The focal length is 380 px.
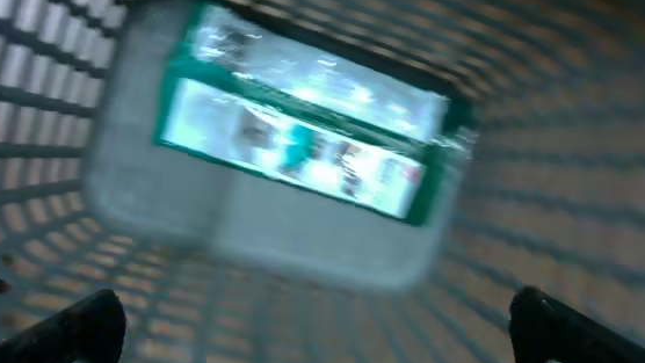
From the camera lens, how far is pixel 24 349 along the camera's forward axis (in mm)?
65

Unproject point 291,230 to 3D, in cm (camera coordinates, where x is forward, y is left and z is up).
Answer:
(38.1, 3.1, -4.9)

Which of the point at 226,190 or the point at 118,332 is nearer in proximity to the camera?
the point at 118,332

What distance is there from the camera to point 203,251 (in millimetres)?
362

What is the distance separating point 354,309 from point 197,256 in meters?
0.153

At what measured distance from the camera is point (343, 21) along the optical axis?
13.12 inches

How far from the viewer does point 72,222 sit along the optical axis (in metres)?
0.305

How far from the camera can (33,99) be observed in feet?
0.816

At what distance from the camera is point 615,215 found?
0.245 metres

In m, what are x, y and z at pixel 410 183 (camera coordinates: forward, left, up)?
(0.394, -0.091, -0.002)

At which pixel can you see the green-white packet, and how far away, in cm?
[307,142], 37.1 cm

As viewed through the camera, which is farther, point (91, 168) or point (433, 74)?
point (433, 74)

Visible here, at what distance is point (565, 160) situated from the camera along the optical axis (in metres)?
0.288

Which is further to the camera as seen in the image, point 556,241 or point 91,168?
point 91,168

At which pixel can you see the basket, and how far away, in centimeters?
[16, 95], 23.3 centimeters

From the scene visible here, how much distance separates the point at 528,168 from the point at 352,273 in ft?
0.634

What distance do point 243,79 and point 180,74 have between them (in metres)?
0.057

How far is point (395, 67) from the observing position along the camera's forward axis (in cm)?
37.9

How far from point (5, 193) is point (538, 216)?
38.8 cm
